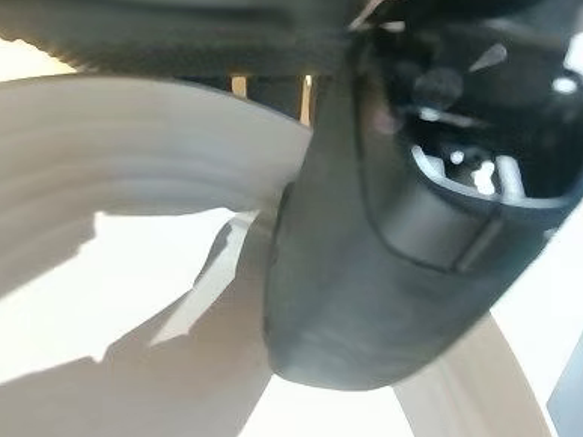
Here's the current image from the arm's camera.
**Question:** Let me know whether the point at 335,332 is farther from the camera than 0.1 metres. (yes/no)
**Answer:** no

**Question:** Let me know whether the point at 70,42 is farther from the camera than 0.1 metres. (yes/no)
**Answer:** no

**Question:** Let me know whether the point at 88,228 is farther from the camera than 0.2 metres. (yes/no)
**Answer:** no

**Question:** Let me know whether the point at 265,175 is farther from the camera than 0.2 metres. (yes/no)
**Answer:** no

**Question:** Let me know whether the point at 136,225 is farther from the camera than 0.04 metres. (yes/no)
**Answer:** yes

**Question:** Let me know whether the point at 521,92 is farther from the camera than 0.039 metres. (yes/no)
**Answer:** yes

